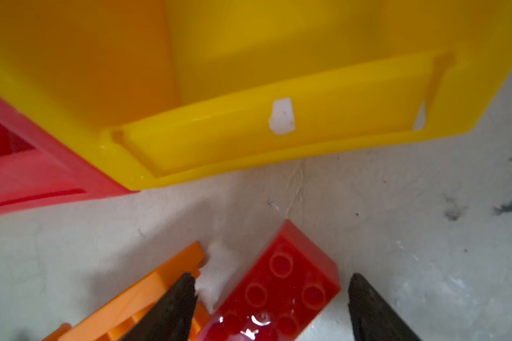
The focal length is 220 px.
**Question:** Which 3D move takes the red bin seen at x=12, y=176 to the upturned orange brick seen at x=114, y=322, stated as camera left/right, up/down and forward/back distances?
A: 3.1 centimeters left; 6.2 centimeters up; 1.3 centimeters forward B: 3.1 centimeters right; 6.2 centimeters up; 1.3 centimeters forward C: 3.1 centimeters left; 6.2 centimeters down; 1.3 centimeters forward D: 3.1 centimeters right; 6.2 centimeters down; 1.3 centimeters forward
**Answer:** D

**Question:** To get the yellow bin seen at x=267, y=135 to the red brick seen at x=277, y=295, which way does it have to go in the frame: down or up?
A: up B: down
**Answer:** B

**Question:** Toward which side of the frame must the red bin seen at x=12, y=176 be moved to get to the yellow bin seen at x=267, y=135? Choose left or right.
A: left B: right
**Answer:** B

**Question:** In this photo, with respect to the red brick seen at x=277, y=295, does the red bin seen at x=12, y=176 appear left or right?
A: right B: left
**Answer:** B

